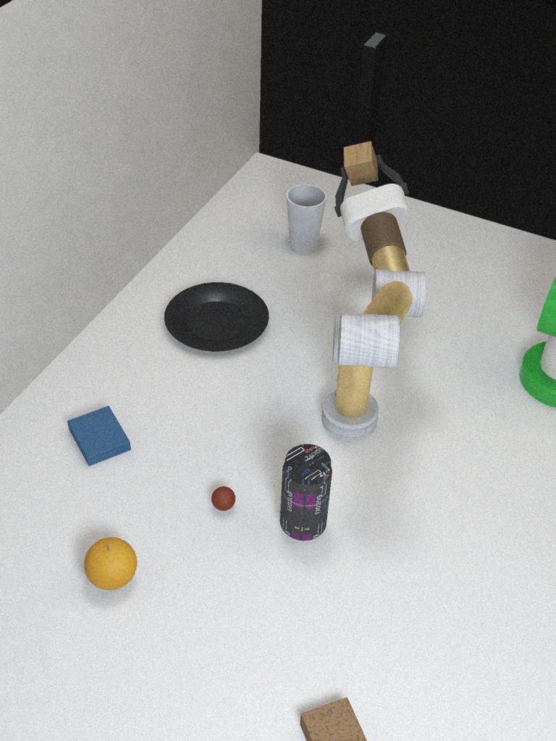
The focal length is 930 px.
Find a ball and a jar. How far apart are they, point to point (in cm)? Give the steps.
Ball: pixel (223, 498), depth ≈ 127.2 cm
Jar: pixel (305, 492), depth ≈ 118.2 cm
Gap across the image ≈ 11.2 cm
Depth gap = 127.2 - 118.2 = 9.0 cm
Distance = √(gap across the image² + depth gap²) = √(11.2² + 9.0²) = 14.4 cm
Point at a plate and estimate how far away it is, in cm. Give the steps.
Position in the image: (216, 316)
Edge pixels: (164, 316), (268, 316)
Size in the image = 268 - 164 = 104 px
Real size ≈ 17.4 cm
Distance = focal length · real size / size in the image = 930 · 17.4 / 104 = 155.6 cm
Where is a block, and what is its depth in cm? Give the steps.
Position in the image: (360, 163)
Edge pixels: (356, 145), (365, 182)
Size in the image = √((365 - 356)² + (182 - 145)²) = 38 px
Real size ≈ 6.0 cm
Distance = focal length · real size / size in the image = 930 · 6.0 / 38 = 146.8 cm
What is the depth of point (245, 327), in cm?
155.8
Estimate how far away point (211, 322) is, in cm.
156.5
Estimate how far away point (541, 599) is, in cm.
120.9
